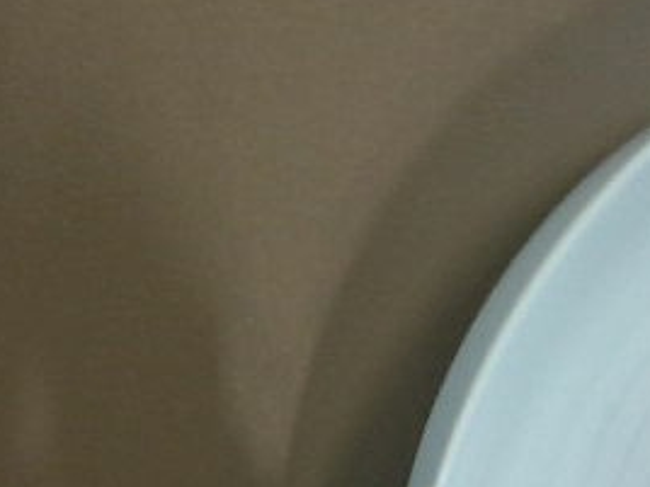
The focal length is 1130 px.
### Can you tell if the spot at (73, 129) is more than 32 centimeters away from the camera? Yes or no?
no

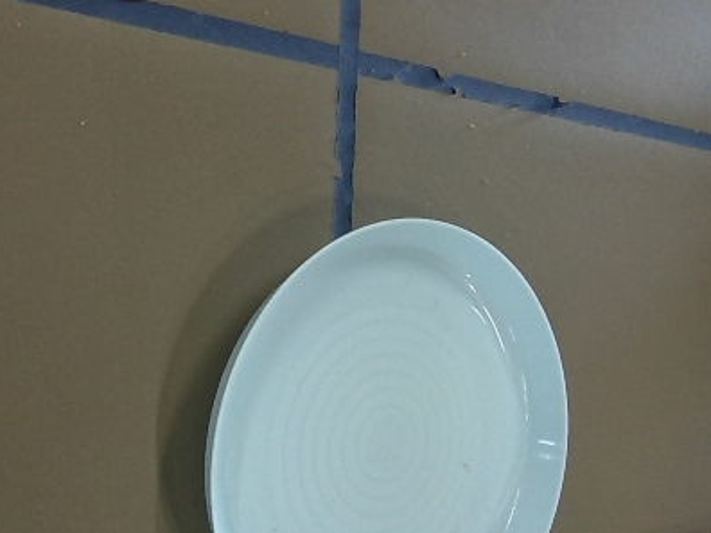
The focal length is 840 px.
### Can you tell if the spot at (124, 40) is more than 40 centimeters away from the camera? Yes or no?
no

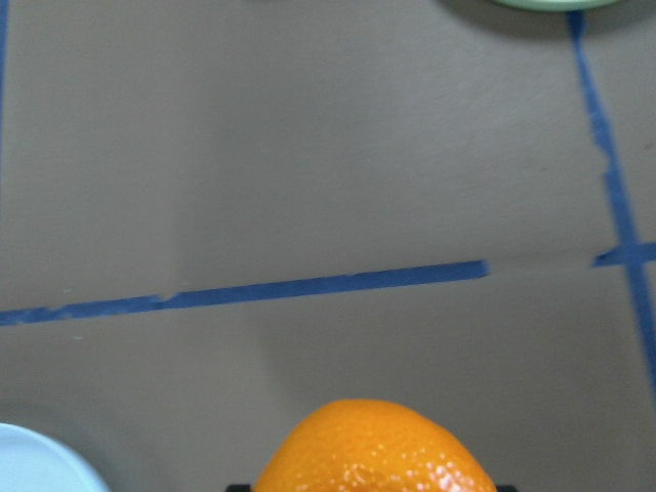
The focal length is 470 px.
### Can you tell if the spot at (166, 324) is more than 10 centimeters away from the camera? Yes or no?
yes

